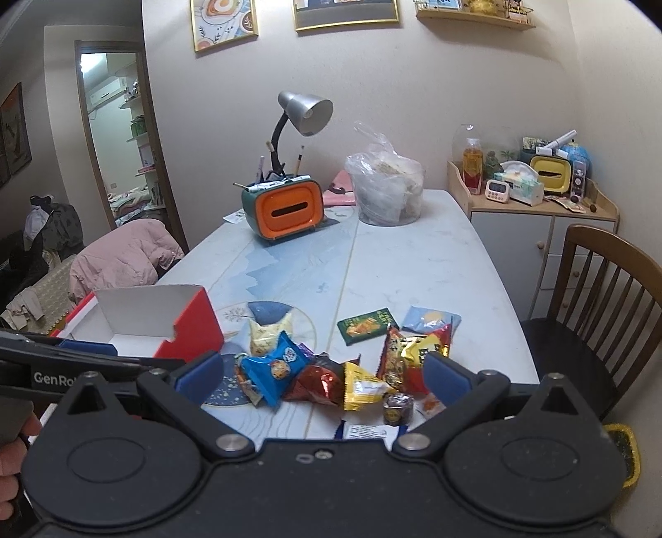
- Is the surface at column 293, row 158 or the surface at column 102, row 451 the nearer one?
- The surface at column 102, row 451.
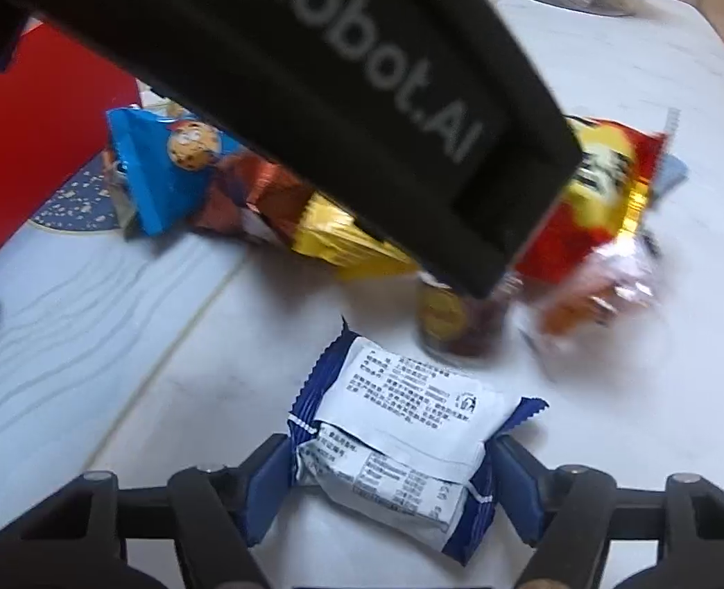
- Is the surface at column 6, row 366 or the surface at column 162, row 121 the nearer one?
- The surface at column 6, row 366.
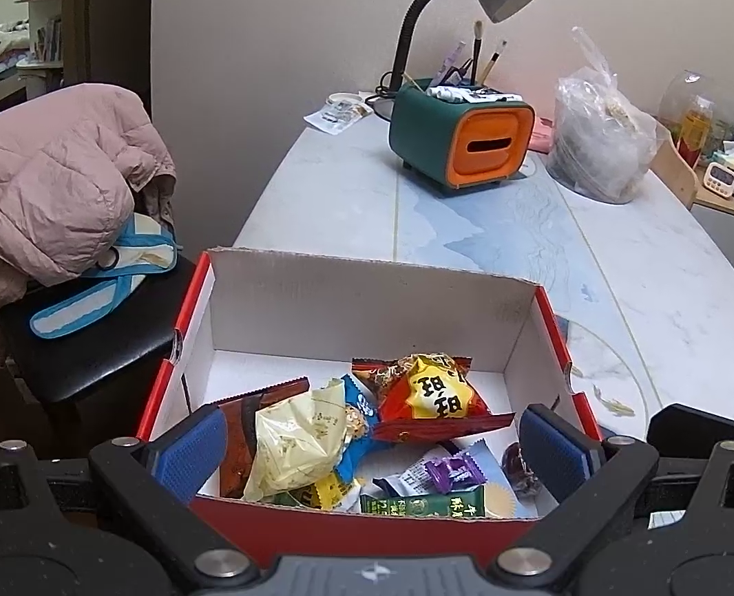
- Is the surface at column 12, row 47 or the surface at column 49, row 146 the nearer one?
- The surface at column 49, row 146.
